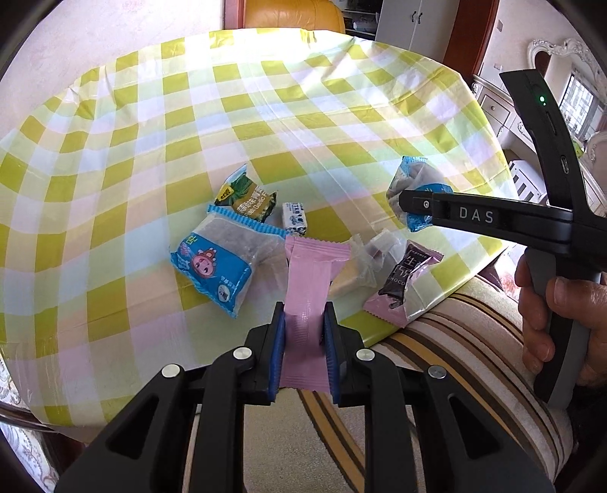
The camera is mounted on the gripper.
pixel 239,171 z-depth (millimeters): 215
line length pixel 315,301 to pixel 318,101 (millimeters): 431
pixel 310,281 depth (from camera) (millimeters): 117
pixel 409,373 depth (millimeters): 70
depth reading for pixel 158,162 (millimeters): 271
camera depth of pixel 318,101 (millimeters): 396
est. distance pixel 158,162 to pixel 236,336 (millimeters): 272
